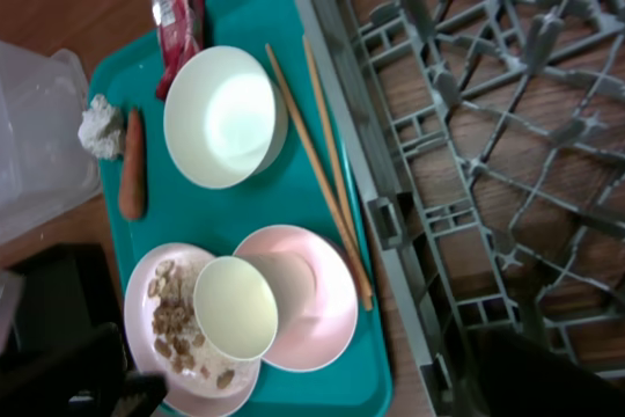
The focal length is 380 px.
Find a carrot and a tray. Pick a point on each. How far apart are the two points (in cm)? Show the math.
Carrot: at (133, 192), depth ≈ 41.0 cm
Tray: at (346, 389), depth ≈ 33.5 cm
Difference in the image plane ≈ 28.7 cm
Depth difference = 41.0 - 33.5 = 7.5 cm
Total distance = √(difference in the image plane² + depth difference²) = √(28.7² + 7.5²) = 29.7 cm
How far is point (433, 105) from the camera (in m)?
0.271
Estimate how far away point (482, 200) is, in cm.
27.5
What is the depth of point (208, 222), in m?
0.391
